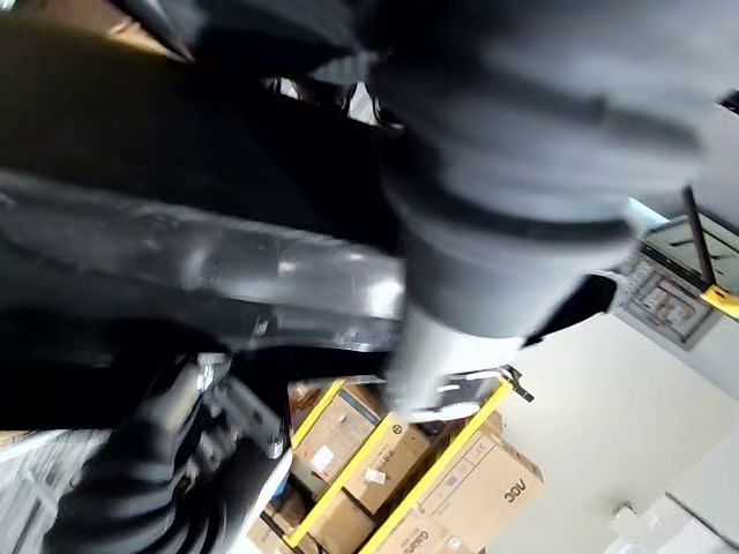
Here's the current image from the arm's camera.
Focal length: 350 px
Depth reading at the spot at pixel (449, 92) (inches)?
About 3.5 inches
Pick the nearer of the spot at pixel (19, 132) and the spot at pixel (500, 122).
The spot at pixel (500, 122)
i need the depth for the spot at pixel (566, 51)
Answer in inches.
About 2.9 inches
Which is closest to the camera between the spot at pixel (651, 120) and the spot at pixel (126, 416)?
The spot at pixel (651, 120)
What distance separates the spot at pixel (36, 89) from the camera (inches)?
About 4.9 inches
